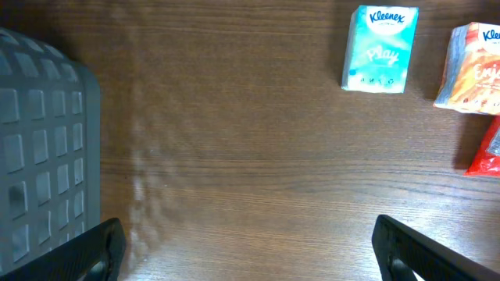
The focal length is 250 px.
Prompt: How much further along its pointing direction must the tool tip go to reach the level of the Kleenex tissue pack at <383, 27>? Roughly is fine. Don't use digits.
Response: eighteen centimetres

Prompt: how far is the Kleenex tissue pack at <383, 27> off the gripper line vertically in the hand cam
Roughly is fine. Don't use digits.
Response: up: six centimetres

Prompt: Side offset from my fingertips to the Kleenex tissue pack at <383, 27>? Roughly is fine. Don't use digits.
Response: right: twelve centimetres

